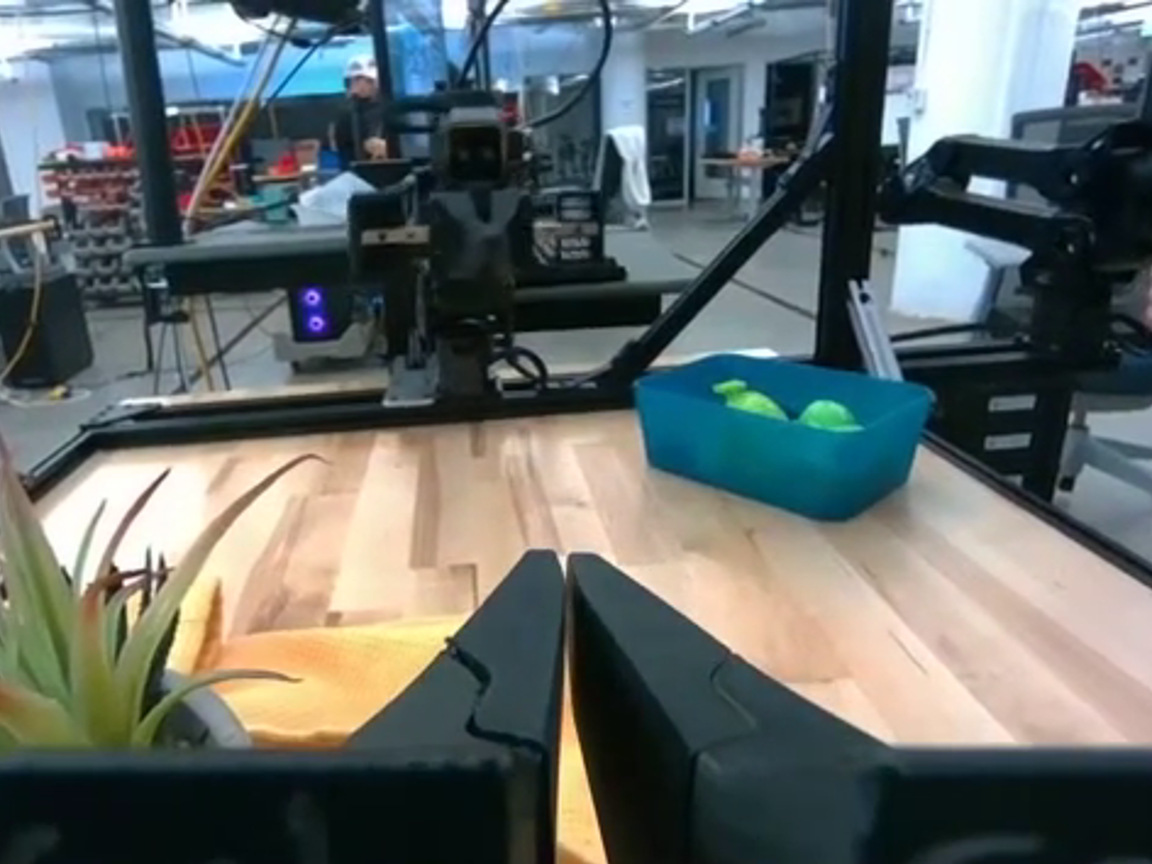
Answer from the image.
(1) Can you estimate how long the tupperware seen at (782, 433) is?
[A] 39 cm
[B] 21 cm
Solution: B
(2) What's the range from the camera to the tupperware seen at (782, 433)?
[A] 33 cm
[B] 56 cm
Solution: B
